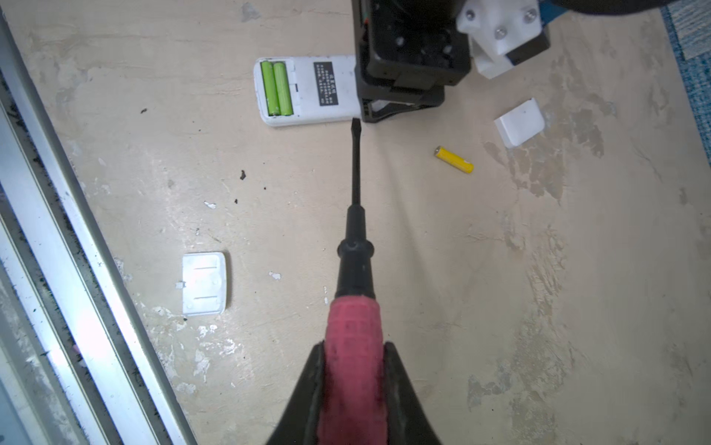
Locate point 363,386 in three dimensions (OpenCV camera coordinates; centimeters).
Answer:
(0.3, 4.6, 7.3)

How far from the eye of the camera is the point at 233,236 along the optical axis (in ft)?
0.727

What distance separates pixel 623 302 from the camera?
316 millimetres

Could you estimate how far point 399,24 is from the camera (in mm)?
141

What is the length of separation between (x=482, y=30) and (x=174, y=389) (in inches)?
13.40

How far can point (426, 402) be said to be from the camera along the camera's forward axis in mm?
255

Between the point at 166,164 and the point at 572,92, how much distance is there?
45.2cm

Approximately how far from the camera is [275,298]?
0.227 m

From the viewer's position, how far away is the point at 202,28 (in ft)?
0.727

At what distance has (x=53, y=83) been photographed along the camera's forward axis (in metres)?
0.198

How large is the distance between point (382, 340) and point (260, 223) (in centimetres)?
17.2

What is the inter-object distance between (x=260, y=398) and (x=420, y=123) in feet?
0.951

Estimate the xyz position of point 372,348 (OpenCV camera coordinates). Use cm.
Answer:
(0.7, 3.9, 8.0)

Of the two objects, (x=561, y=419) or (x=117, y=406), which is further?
(x=561, y=419)

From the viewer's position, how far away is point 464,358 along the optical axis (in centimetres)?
26.6

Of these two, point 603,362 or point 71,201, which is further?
point 603,362
